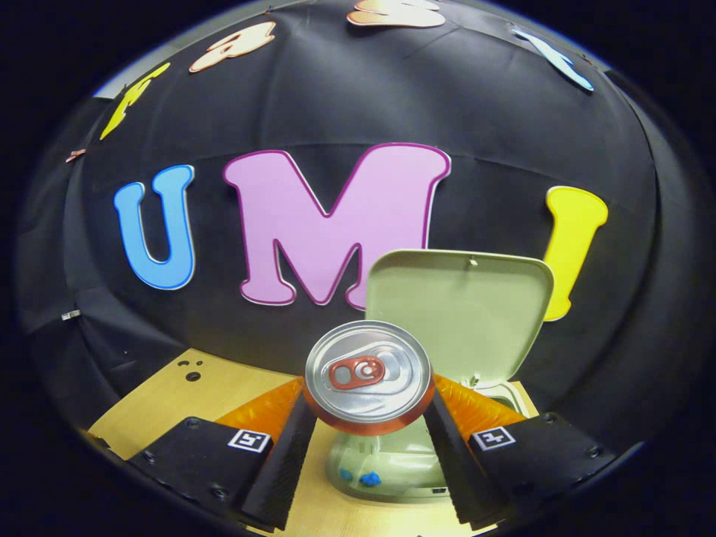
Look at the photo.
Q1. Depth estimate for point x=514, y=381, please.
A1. Roughly 45.4 centimetres.

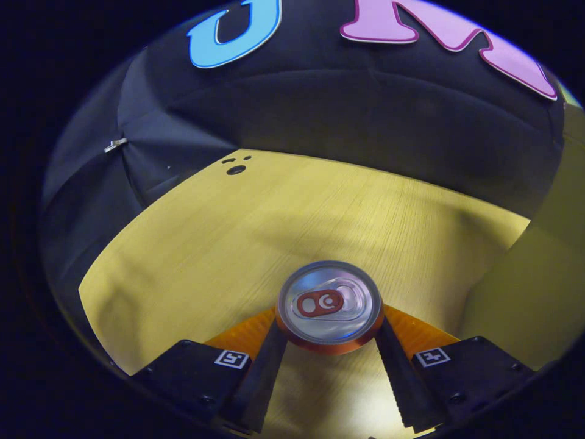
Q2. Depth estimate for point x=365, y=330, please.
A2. Roughly 8.1 centimetres.

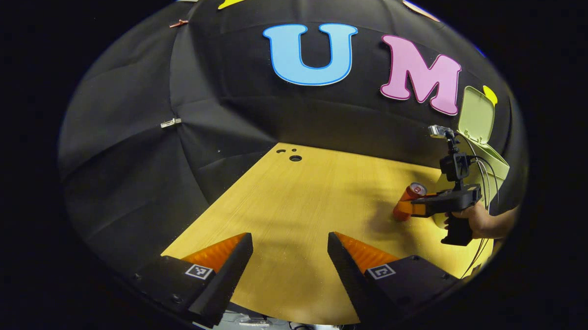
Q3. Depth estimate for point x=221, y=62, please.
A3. Roughly 47.4 centimetres.

